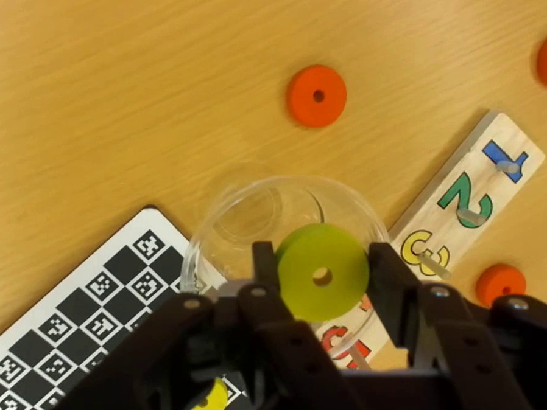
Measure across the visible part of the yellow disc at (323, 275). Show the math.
Physical size ~ 3.7 cm
Opposite edges: (317, 223), (329, 320)
Size in the image = sqrt((329 - 317)**2 + (320 - 223)**2) = 98 px
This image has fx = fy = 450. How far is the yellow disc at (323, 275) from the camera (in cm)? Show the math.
Distance from the camera = focal length * physical size / size in the image = 450 * 3.7 / 98 = 17.0 cm
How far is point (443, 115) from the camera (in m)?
0.301
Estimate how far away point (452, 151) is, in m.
0.311
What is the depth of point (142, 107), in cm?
26.7
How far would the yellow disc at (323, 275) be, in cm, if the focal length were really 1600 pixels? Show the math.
Distance from the camera = focal length * physical size / size in the image = 1600 * 3.7 / 98 = 60.4 cm
